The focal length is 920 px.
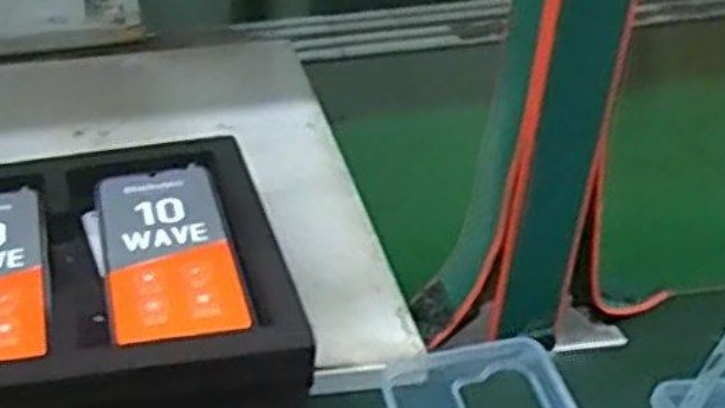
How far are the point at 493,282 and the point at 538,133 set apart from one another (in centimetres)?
10.1

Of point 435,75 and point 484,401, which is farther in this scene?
point 435,75

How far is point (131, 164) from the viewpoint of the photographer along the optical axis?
0.614 meters

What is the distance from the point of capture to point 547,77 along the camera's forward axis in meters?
0.490

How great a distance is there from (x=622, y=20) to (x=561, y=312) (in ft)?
0.605

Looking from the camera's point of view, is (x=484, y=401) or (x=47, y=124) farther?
(x=47, y=124)

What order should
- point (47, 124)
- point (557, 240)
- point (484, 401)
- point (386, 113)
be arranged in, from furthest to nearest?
point (386, 113)
point (47, 124)
point (557, 240)
point (484, 401)

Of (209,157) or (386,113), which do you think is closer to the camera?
(209,157)

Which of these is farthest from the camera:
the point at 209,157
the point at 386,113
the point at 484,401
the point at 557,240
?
the point at 386,113

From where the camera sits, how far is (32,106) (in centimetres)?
80.1

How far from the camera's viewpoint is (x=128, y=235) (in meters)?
0.556

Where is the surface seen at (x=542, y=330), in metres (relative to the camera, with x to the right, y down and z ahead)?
(0.104, 0.077, 0.593)

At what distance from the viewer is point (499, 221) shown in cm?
54.8

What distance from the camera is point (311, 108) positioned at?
828 mm

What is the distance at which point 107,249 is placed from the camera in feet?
1.783

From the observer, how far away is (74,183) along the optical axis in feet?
1.938

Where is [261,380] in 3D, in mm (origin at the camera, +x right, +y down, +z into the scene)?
(-52, 92, 478)

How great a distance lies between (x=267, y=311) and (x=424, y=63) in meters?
0.510

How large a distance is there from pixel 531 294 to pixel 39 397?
291 mm

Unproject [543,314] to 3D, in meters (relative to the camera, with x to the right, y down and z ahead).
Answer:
(0.104, 0.066, 0.585)

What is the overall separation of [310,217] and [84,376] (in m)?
0.263

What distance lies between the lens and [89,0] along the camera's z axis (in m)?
1.022

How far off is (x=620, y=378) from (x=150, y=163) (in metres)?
0.324
